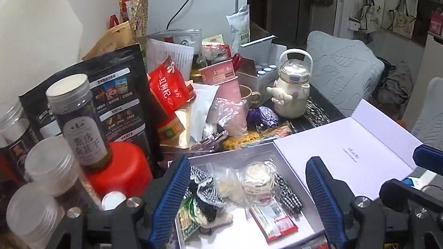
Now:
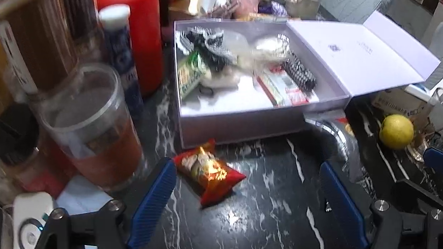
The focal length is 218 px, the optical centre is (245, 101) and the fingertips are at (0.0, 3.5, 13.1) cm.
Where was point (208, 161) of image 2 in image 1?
out of view
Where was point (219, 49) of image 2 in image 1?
[211, 195]
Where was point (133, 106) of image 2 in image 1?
out of view
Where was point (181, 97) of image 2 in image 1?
[185, 239]
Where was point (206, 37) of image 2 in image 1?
[199, 183]
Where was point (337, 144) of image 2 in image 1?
out of view
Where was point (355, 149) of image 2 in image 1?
out of view
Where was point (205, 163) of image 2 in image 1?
out of view
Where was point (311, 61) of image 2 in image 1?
[297, 185]
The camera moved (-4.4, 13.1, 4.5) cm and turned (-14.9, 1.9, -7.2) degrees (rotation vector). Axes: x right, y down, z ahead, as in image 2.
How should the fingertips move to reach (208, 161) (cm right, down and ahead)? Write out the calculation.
In image 1: out of view, so can't triangulate
Estimated depth ≈ 20.6 cm
Right of the camera ≈ -3.6 cm
Down from the camera ≈ 5.9 cm
From the fingertips = (right, down, depth) - fingertips = (-3.6, 5.9, 20.6) - (0.0, 3.5, 13.1) = (-3.6, 2.4, 7.5) cm
Between the fingers? no
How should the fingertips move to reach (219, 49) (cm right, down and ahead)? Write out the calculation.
In image 1: (211, 195)
Lens distortion: too large to triangulate
Estimated depth ≈ 29.7 cm
Right of the camera ≈ -3.7 cm
Down from the camera ≈ -7.3 cm
From the fingertips = (right, down, depth) - fingertips = (-3.7, -7.3, 29.7) - (0.0, 3.5, 13.1) = (-3.7, -10.8, 16.6) cm
Between the fingers? no
